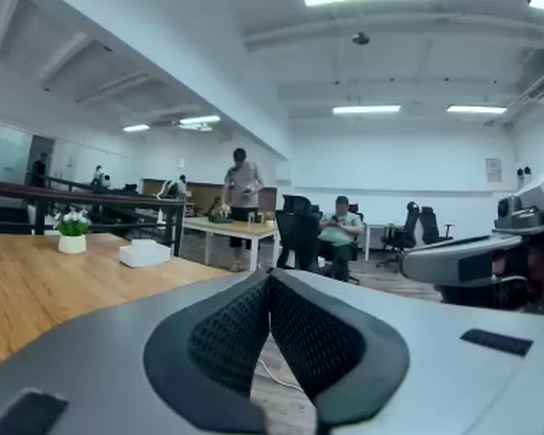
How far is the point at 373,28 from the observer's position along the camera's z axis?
207.4cm

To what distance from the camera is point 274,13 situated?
2197 millimetres

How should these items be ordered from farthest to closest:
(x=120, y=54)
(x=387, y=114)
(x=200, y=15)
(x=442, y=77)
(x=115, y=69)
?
1. (x=387, y=114)
2. (x=115, y=69)
3. (x=442, y=77)
4. (x=200, y=15)
5. (x=120, y=54)

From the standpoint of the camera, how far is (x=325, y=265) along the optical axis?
2.44 meters

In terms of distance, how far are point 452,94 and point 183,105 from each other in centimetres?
643.9

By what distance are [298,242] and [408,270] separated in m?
1.93

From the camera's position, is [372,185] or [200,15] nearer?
[200,15]

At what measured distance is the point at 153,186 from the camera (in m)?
6.30

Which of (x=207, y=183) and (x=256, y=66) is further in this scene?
(x=207, y=183)

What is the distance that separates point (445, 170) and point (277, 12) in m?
5.10

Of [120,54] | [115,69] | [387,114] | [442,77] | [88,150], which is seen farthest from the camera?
[88,150]

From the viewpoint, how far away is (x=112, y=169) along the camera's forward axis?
6.04 metres

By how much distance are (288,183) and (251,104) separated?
8.548 feet

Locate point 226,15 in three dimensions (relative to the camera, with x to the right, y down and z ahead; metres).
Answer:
(-0.614, -2.710, 2.109)

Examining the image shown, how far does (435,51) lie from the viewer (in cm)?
237.0

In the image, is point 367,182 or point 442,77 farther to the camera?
point 367,182

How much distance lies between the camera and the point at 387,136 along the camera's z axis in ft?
15.73

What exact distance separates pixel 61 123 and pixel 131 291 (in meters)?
7.41

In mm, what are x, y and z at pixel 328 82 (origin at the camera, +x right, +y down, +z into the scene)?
(1208, -2676, 3805)

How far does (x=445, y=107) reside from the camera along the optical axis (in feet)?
12.94

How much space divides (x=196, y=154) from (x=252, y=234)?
4.63 meters

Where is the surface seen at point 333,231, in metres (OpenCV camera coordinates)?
(0.840, 0.205, 3.038)

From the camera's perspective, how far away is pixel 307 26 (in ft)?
7.45
